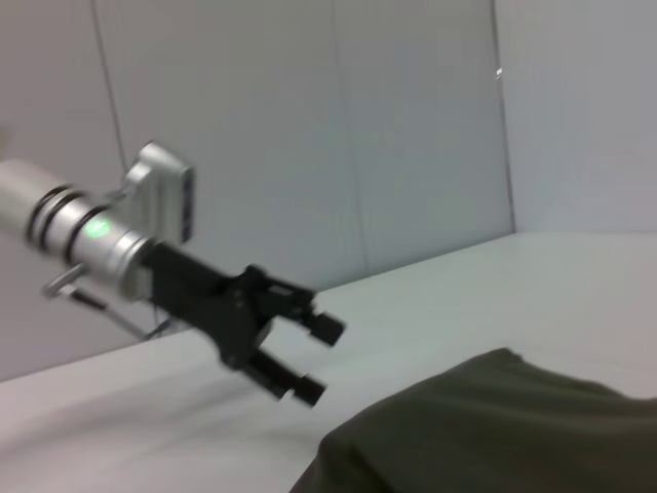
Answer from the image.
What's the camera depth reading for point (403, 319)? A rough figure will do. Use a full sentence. The distance between the lens and point (403, 319) is 78 cm.
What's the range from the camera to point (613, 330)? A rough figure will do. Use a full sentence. Point (613, 330) is at a depth of 63 cm.
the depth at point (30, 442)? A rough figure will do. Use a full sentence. Measured from the camera, point (30, 442) is 55 cm away.
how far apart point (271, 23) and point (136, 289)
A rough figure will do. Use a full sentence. Point (271, 23) and point (136, 289) are 61 cm apart.
